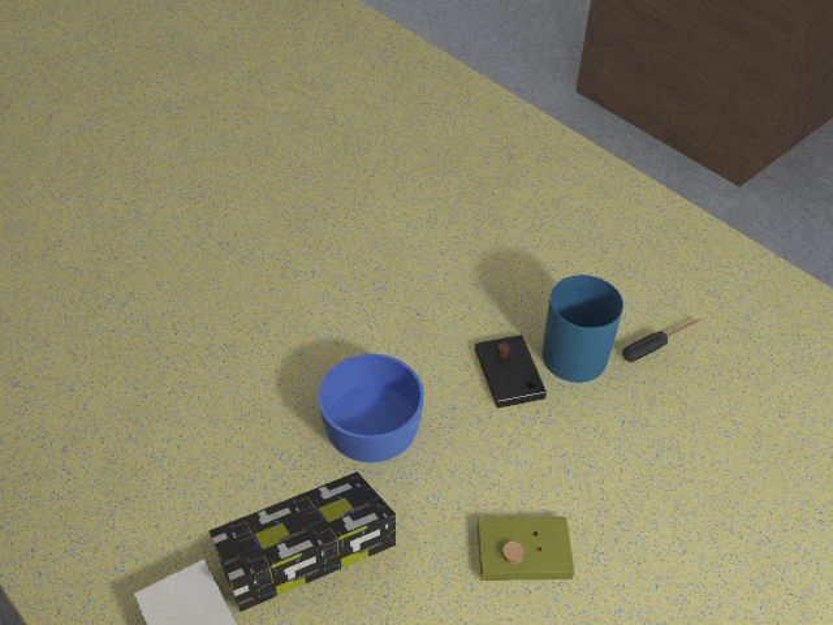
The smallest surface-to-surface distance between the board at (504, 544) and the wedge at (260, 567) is 3 in.
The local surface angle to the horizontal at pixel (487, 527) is 0°.
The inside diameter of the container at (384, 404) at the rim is 4 in.
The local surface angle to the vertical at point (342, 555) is 0°.
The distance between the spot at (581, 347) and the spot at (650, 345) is 4 in.
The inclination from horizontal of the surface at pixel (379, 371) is 84°.
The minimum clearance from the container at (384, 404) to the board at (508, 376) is 3 in.
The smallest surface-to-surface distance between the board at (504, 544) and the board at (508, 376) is 5 in.
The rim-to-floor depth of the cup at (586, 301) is 3 in.
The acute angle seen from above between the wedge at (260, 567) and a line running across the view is 26°.
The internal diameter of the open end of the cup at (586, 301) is 3 in.
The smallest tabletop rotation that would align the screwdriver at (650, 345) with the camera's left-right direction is 31°.
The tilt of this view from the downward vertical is 42°.
